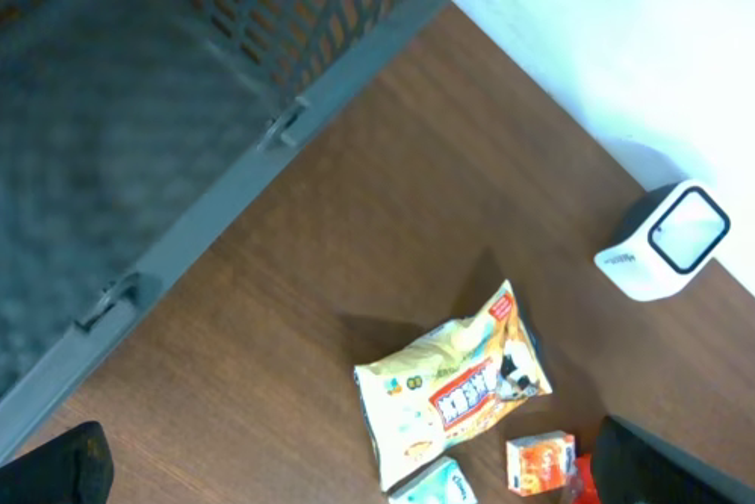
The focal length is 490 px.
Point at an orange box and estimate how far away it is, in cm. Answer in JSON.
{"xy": [540, 454], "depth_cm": 52.6}
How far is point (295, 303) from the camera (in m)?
0.486
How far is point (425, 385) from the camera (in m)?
0.470
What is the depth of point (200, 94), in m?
0.455
